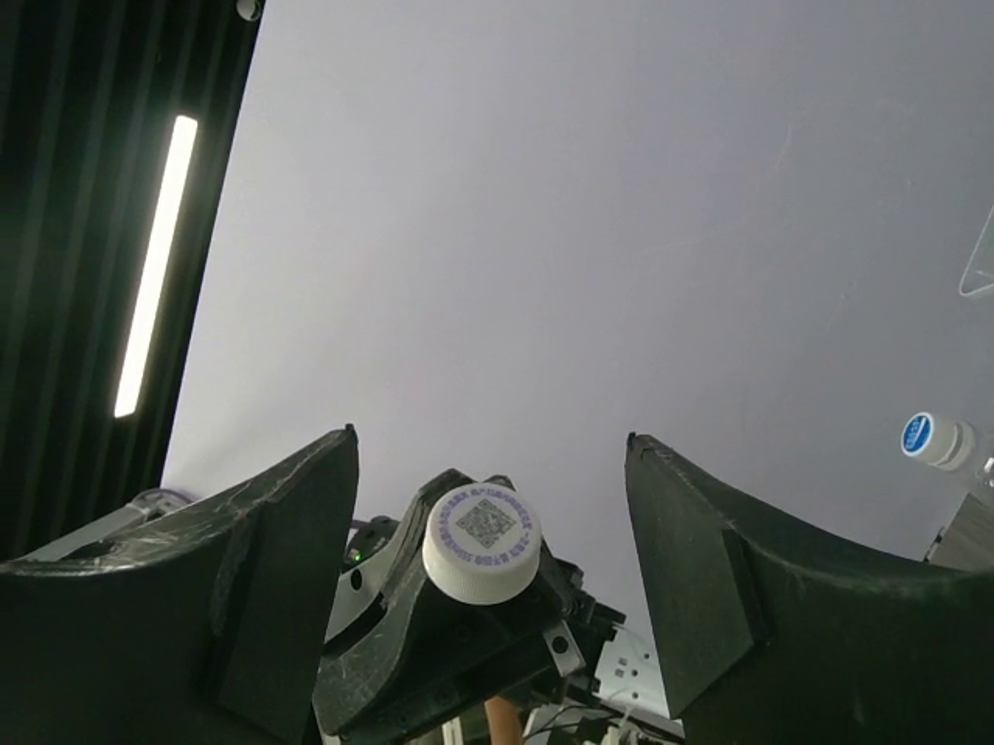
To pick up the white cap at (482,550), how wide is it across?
2.9cm

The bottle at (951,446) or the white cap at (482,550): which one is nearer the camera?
the white cap

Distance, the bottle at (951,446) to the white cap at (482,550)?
34.6cm

